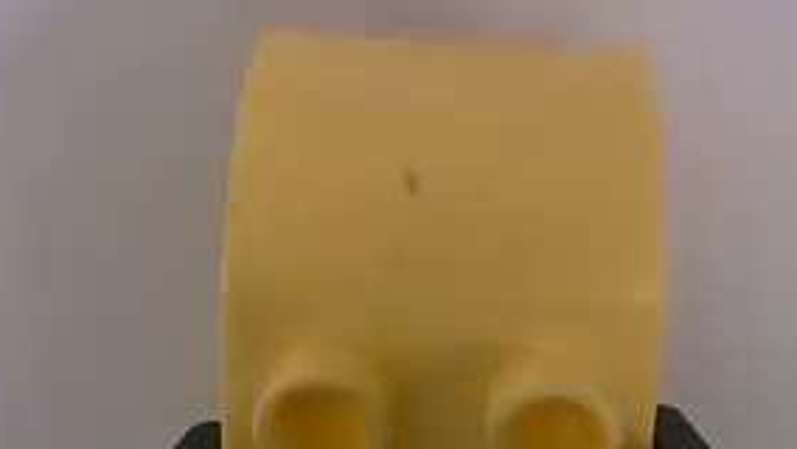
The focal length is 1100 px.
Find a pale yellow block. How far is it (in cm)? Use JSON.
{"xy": [444, 256], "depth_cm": 8.0}
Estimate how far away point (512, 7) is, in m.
0.110
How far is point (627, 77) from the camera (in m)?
0.091
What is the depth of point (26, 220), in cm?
11.1
